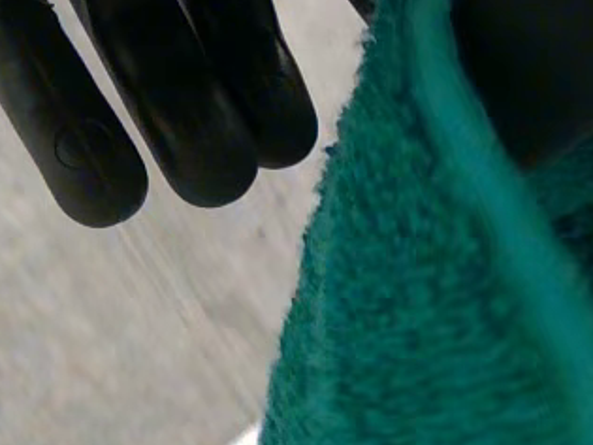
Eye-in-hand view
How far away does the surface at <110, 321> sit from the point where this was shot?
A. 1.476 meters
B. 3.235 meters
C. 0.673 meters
C
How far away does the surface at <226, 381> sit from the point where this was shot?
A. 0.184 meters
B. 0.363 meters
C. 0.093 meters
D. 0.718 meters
D
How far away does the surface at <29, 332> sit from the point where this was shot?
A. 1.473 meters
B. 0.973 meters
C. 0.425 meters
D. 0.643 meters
D
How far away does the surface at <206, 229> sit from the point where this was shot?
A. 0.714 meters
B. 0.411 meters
A
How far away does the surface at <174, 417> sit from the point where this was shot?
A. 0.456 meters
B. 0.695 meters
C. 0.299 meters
B
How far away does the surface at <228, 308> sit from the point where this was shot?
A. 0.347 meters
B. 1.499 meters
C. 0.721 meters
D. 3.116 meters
C
